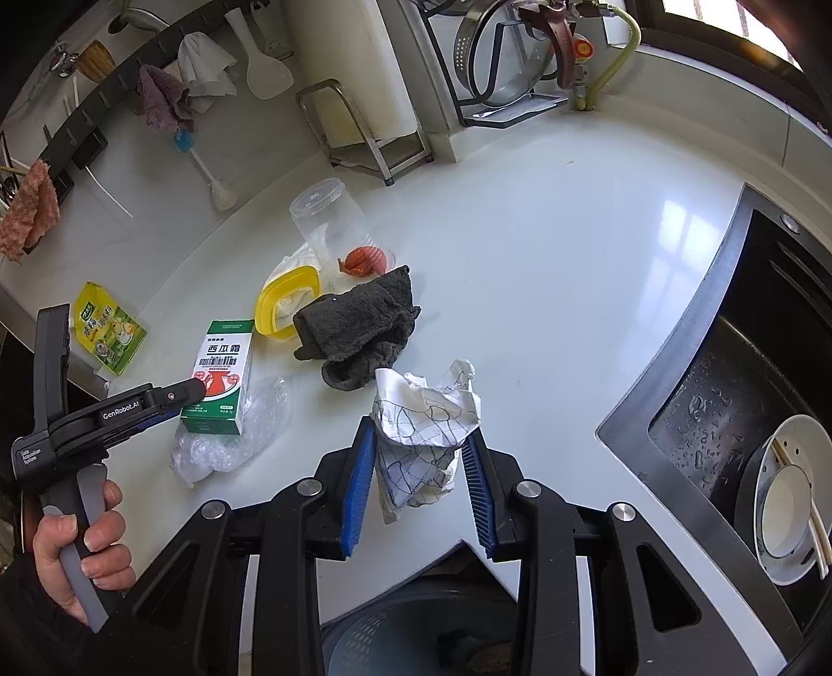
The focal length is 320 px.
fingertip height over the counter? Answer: around 6.0 cm
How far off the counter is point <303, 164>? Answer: around 3.2 cm
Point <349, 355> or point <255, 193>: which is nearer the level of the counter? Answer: point <349, 355>
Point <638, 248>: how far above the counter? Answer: around 0.0 cm
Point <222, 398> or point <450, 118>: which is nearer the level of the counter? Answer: point <222, 398>
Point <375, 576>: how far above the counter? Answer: around 0.0 cm
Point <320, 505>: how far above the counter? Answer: around 11.4 cm
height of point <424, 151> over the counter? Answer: around 1.9 cm
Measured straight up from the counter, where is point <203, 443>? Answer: around 2.7 cm
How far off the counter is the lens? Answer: around 18.3 cm
